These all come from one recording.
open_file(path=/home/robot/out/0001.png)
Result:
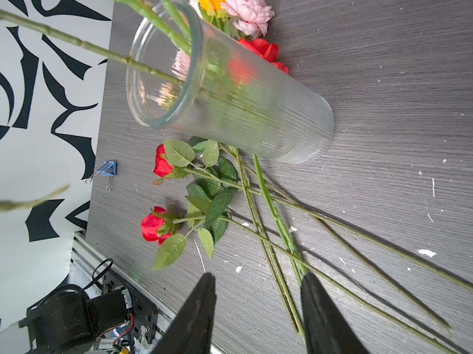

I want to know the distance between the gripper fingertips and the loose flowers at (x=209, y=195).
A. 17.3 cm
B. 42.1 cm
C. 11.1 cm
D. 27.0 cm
D
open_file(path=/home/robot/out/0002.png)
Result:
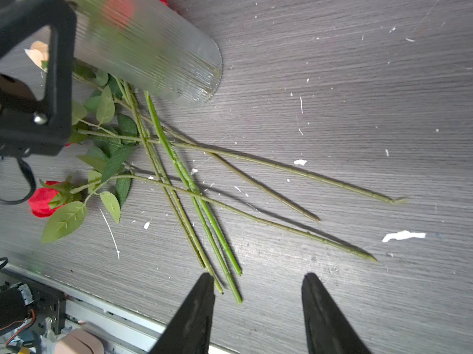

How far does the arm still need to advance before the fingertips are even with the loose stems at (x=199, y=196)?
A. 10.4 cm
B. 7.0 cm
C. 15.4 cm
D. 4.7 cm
C
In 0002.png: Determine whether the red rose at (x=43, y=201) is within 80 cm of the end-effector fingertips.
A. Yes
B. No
A
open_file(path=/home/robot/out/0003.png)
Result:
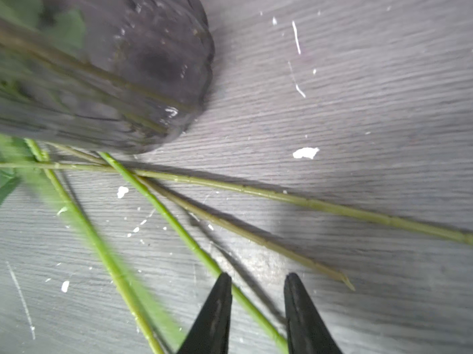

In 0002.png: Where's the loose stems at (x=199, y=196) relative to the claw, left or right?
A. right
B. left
B
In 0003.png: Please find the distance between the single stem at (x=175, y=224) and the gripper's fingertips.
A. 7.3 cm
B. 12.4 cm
A
